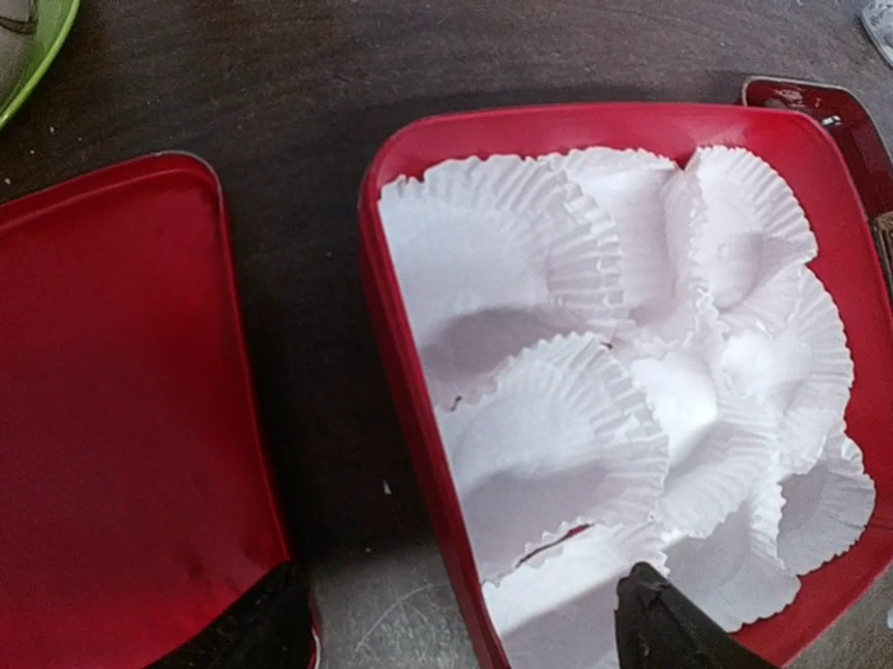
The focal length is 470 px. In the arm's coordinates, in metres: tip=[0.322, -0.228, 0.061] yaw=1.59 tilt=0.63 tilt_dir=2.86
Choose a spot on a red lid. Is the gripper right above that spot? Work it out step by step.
Red lid: at (127, 417)
Spot straight below the gripper: (430, 539)
Error right in the picture: about -0.101 m
Error up in the picture: about 0.035 m
Picture right, in the arm's axes = (cos(yaw), sin(yaw)) = (cos(1.59), sin(1.59)) = (-0.019, 1.000)
Picture up, in the arm's axes = (-sin(yaw), cos(yaw)) = (-1.000, -0.019)
Move = error right * picture right + error up * picture up = -0.101 * (-0.019, 1.000) + 0.035 * (-1.000, -0.019) = (-0.033, -0.102) m
New position = tip + move = (0.322, -0.228) + (-0.033, -0.102) = (0.289, -0.330) m
Length of the move = sqrt((-0.033)^2 + (-0.102)^2) = 0.107 m
Lined up (within 0.02 m)? 0.107 >= 0.02, so no
